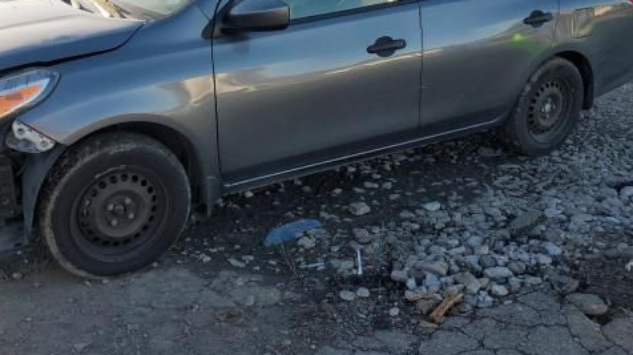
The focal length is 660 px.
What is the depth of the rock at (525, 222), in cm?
365.4
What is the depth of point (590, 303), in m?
2.959
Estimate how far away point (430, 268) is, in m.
3.213
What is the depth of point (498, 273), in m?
3.189
